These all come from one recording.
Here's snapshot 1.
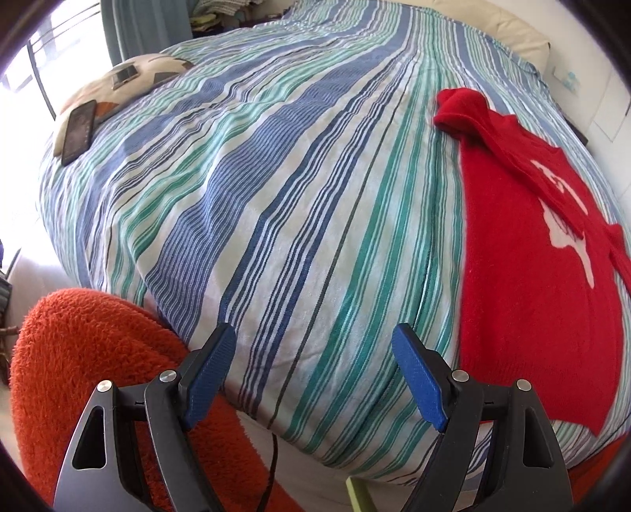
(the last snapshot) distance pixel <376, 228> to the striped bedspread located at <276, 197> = 3.0 inches
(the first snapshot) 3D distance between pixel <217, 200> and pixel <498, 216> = 9.4 inches
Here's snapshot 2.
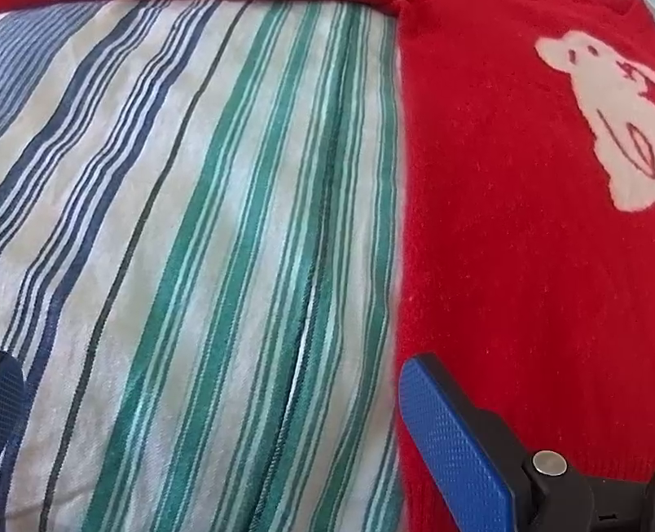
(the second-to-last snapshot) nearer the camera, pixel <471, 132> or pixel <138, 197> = pixel <138, 197>
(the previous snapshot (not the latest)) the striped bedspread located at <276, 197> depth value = 6.9 inches
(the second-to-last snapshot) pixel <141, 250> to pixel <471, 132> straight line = 14.7 inches
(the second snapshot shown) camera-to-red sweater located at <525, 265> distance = 7.3 inches
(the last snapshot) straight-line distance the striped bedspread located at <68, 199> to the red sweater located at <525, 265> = 6.7 inches
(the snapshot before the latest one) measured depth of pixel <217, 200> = 6.8 inches
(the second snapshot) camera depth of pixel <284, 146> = 7.7 inches
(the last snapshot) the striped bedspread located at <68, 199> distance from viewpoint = 6.3 inches
